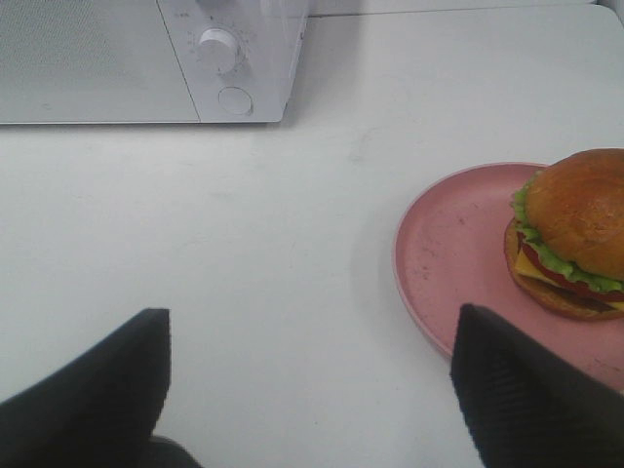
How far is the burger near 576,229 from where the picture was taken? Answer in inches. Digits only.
12.3
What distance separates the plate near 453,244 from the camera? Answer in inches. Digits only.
16.4
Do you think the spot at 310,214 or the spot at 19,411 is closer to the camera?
spot at 19,411
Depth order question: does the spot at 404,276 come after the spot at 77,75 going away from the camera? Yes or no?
No
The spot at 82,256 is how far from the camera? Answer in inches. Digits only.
18.0
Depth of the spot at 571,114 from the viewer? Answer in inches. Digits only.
20.0
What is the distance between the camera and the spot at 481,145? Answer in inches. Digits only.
19.4
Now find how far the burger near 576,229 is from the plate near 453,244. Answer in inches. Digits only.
4.5
